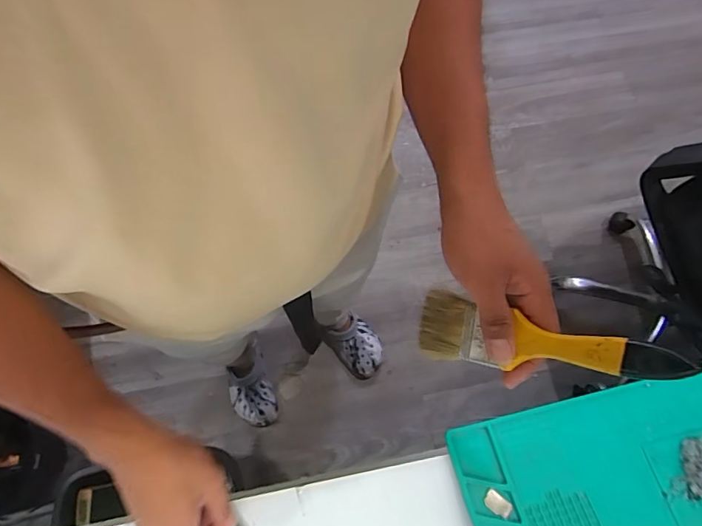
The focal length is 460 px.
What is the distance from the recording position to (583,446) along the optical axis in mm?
462

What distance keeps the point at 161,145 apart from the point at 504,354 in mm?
276

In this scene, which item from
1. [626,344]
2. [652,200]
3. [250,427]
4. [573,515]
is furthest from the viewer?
[250,427]

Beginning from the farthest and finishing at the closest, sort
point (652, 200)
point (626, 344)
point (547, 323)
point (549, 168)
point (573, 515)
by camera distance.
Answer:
point (549, 168)
point (652, 200)
point (573, 515)
point (547, 323)
point (626, 344)

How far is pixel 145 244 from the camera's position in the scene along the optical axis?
21.2 centimetres

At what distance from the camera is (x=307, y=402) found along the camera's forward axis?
121.9 centimetres

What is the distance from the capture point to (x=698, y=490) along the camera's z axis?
1.466ft

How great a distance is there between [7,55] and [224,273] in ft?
0.530

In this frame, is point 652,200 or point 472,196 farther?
point 652,200

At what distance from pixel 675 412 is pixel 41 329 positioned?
1.937 ft

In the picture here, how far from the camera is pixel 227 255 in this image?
0.833 ft

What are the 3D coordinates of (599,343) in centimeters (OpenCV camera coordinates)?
(16.4, 5.4, 30.8)

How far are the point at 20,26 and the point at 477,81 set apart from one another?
0.304 m

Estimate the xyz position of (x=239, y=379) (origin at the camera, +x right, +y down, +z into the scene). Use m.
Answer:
(-0.289, 0.300, 1.163)

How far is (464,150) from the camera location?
1.144 feet

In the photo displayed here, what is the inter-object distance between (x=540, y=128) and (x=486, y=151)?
1.440 metres

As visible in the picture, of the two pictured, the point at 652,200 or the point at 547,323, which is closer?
the point at 547,323

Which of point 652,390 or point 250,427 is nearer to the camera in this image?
point 652,390

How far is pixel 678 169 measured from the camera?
0.876m

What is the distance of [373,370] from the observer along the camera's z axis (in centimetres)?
120.4

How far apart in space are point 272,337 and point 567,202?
1035 millimetres

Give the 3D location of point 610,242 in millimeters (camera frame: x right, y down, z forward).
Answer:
(763, -56, 1395)

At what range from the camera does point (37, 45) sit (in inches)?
4.70
